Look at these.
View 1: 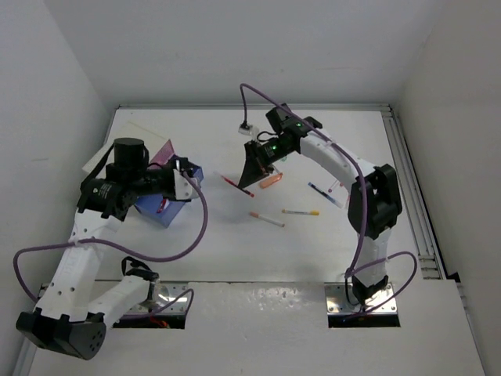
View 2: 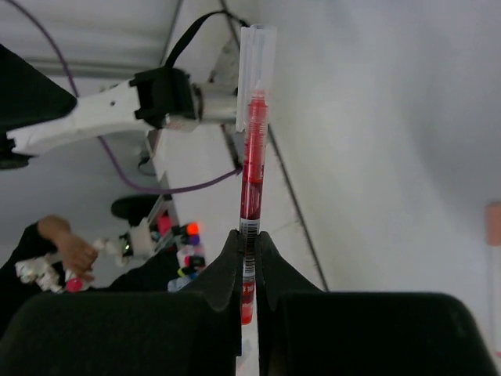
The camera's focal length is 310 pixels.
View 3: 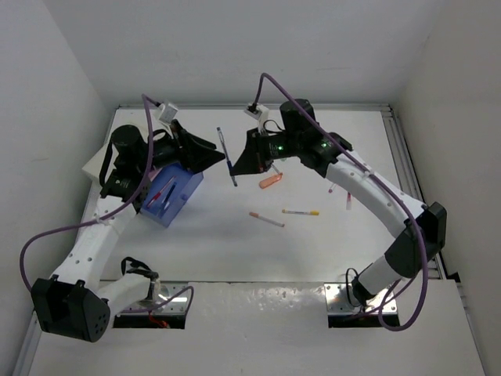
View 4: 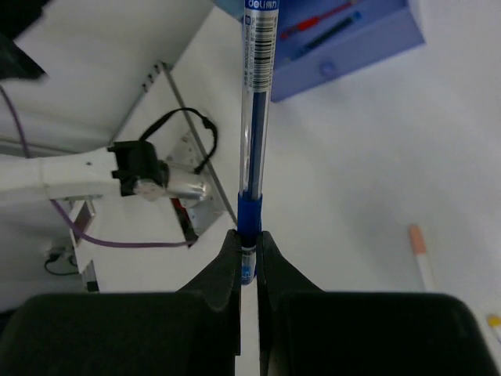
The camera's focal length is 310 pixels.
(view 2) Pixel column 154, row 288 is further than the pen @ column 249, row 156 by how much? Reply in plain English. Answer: Roughly 0.872 m farther from the camera.
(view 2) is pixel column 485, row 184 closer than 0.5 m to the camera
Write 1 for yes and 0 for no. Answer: 1
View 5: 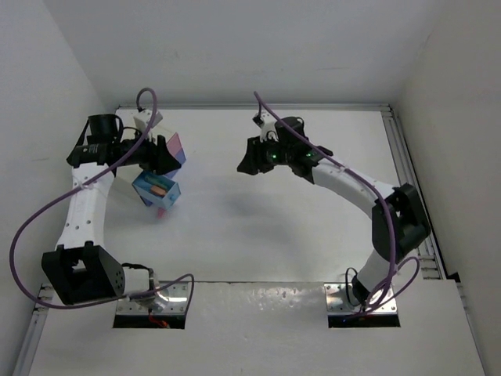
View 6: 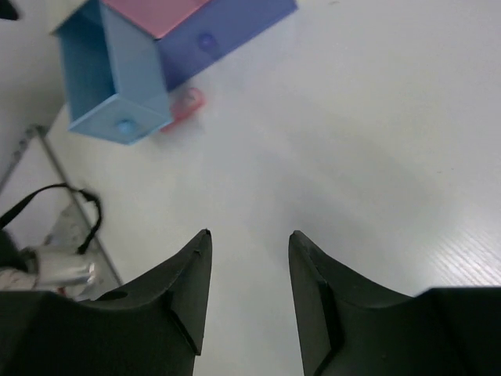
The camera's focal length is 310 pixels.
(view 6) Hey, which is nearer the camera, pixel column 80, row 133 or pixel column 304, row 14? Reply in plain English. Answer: It looks like pixel column 80, row 133 is nearer.
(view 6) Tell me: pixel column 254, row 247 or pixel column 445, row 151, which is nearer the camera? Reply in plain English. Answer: Looks like pixel column 445, row 151.
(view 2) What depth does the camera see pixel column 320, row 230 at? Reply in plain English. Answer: 0.409 m.
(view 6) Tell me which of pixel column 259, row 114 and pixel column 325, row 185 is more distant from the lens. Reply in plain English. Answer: Pixel column 259, row 114.
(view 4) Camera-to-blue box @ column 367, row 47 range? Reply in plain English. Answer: About 0.362 m from the camera.
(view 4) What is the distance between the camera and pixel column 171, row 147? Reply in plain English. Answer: Somewhere near 0.661 m.
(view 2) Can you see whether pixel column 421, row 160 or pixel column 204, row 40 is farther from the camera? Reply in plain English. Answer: Pixel column 204, row 40 is deeper.
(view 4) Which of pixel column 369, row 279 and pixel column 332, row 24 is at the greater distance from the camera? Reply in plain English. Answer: Probably pixel column 332, row 24.
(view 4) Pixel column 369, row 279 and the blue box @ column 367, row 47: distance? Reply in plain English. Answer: I'd say 0.278 m.
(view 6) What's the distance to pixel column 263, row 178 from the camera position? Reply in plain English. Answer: 0.359 m from the camera.
